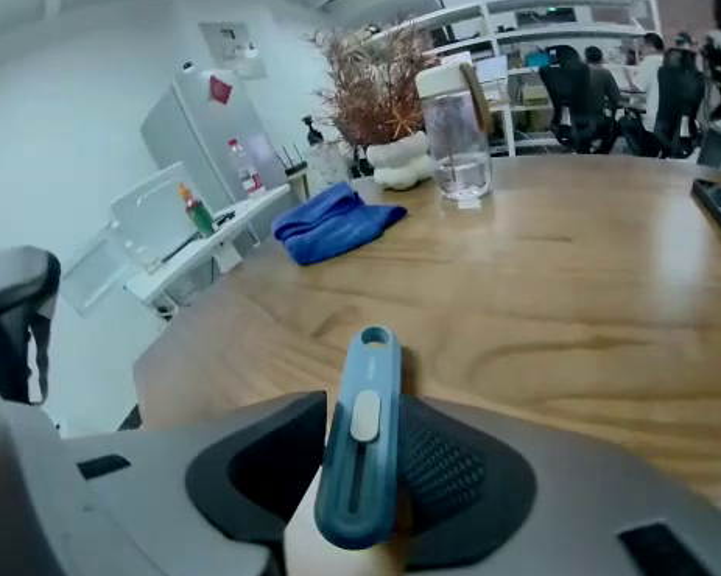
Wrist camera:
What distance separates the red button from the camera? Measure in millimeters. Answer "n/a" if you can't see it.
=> n/a
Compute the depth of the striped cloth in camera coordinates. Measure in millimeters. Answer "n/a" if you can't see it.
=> n/a
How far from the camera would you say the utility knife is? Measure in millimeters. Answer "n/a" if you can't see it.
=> I'd say 103 millimetres.
